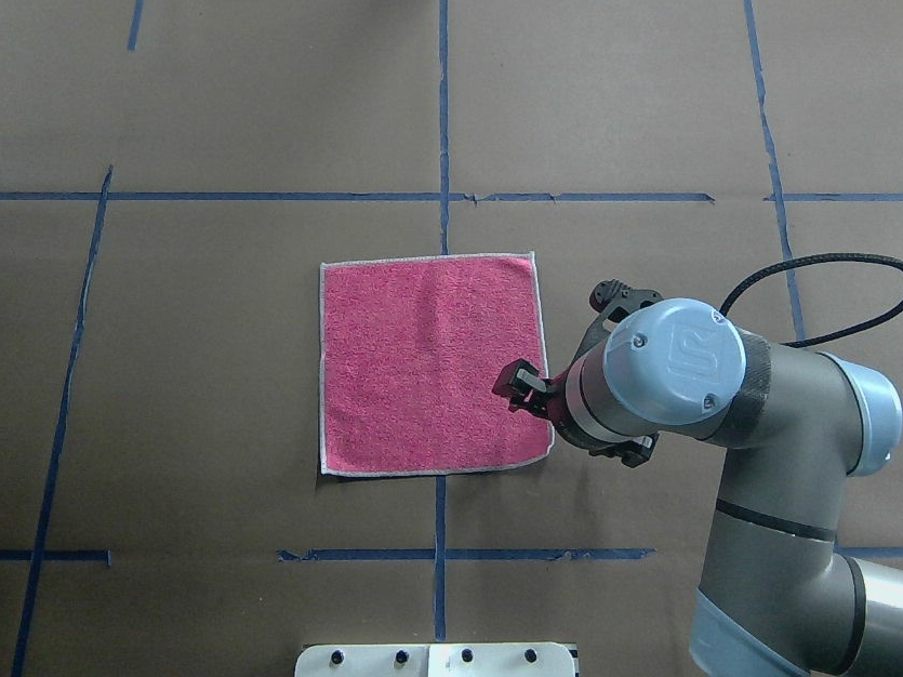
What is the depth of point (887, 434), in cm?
48.2
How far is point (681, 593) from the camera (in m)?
0.744
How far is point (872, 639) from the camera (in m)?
0.459
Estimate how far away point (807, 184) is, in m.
0.903
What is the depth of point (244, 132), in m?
0.928
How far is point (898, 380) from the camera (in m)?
0.824
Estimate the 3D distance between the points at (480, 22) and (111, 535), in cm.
74.0
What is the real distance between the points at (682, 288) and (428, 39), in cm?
45.1
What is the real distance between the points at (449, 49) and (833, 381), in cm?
66.1
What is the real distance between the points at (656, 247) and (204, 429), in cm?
54.2
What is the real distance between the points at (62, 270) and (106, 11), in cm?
36.5
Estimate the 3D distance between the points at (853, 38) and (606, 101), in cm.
34.3
